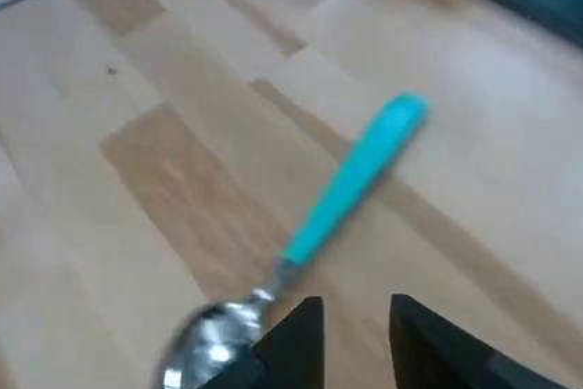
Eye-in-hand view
left/right shift for the teal handle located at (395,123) (mm): right: 27
the teal handle camera depth (mm): 224
Hand cam up/down from the gripper axis for the teal handle: up
